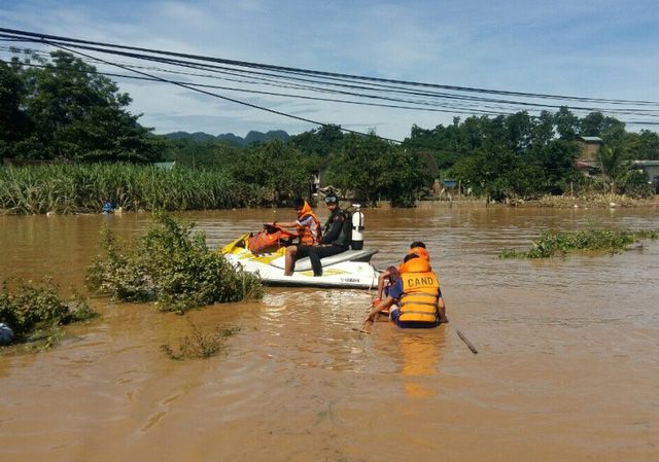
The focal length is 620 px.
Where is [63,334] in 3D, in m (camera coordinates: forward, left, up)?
(7.09, 3.06, -1.20)

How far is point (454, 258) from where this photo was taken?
14.5m

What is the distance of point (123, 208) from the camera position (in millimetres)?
32344

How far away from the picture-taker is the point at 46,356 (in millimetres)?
6371

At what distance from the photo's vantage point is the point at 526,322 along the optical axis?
805 centimetres

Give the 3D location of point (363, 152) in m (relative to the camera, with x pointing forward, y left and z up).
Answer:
(39.31, -2.20, 4.99)

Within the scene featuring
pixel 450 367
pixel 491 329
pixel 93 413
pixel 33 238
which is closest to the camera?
pixel 93 413

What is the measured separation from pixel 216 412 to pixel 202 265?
4.14 meters

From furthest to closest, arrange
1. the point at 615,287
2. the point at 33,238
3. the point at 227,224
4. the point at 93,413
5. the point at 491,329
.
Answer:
the point at 227,224, the point at 33,238, the point at 615,287, the point at 491,329, the point at 93,413

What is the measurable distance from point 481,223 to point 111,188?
748 inches

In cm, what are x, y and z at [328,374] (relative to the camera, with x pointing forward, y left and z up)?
(591, 0, -137)

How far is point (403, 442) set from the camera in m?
4.43

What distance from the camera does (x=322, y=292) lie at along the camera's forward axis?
10.0 meters

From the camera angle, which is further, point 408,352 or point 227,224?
point 227,224

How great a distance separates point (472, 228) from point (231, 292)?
1578 cm

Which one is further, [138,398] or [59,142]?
[59,142]

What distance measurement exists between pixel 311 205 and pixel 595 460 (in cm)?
3948

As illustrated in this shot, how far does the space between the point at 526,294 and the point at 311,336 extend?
432cm

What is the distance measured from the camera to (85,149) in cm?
4634

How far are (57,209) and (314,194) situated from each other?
20581 mm

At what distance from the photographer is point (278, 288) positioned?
10375mm

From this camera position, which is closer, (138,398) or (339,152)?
(138,398)

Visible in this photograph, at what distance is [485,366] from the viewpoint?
6188 mm
